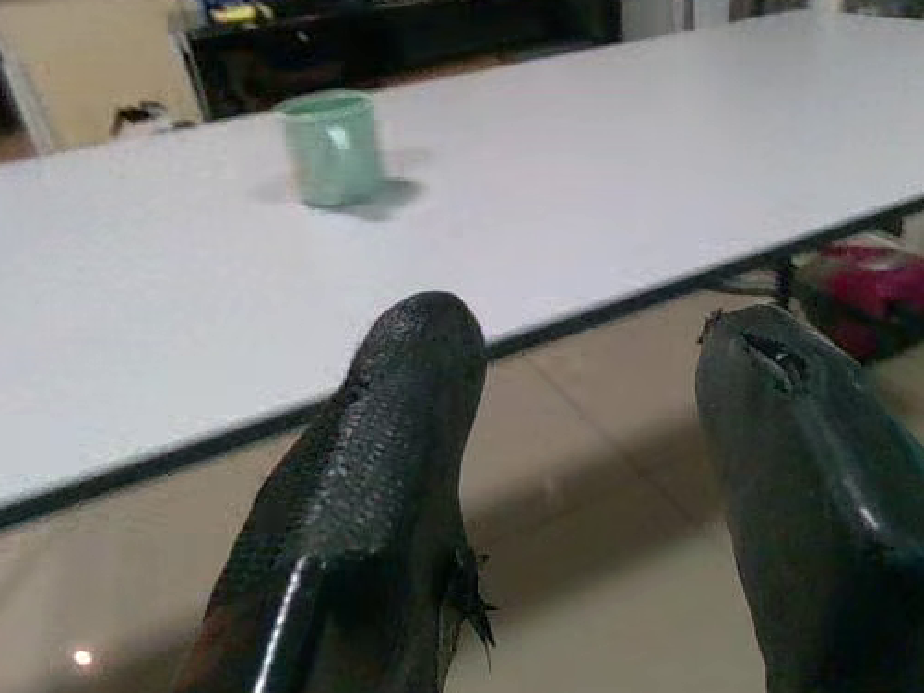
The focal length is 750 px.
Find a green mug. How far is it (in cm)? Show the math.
Pixel: (331, 139)
Endpoints: (290, 158), (374, 139)
Span in the image = sqrt((374 - 290)^2 + (158 - 139)^2) = 86 px
Physical span ≈ 7.3 cm
Distance from the camera = focal length * physical span / span in the image = 750 * 7.3 / 86 = 63.7 cm
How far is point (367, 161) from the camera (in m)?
0.605
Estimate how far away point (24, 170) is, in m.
0.846
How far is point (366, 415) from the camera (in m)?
0.069
